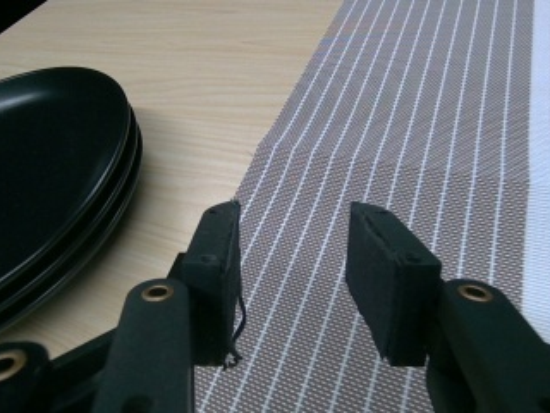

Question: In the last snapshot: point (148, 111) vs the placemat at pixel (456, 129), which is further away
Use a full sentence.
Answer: Given point (148, 111) and the placemat at pixel (456, 129), the farther one from the lens is point (148, 111).

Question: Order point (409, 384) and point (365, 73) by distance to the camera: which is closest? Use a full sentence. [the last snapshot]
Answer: Weighing point (409, 384) against point (365, 73) for camera distance, the nearer is point (409, 384).

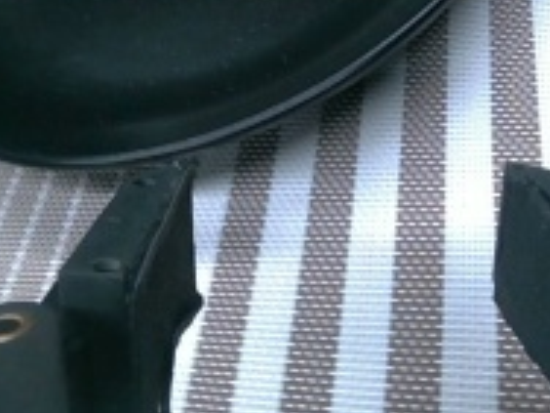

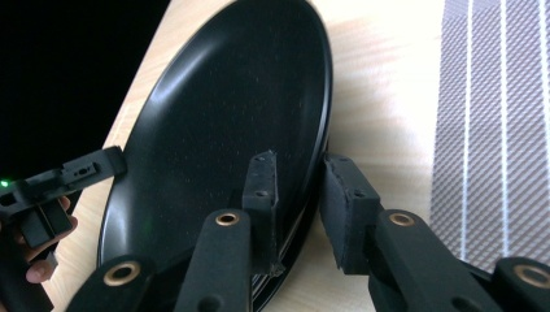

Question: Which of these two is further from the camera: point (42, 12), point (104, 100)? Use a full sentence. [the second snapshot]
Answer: Checking point (42, 12) against point (104, 100), the farther from the camera turns out to be point (42, 12).

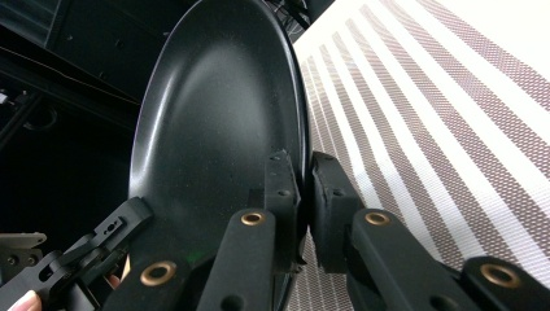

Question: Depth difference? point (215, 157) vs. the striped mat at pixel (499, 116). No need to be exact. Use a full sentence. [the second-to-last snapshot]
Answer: The offset in depth of point (215, 157) relative to the striped mat at pixel (499, 116) is 8 centimeters.

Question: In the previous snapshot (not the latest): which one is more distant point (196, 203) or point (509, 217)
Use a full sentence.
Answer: Between point (196, 203) and point (509, 217), the more distant from the lens is point (196, 203).

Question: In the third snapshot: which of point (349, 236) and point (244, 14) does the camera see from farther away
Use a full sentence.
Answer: Between point (349, 236) and point (244, 14), the object deeper in the scene is point (244, 14).

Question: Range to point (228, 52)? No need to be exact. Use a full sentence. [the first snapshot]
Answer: In camera coordinates, point (228, 52) has a depth of 34 centimeters.

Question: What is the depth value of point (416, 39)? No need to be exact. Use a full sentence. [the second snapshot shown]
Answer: The camera is separated from point (416, 39) by 18 centimeters.

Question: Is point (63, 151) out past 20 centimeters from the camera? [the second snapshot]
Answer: no

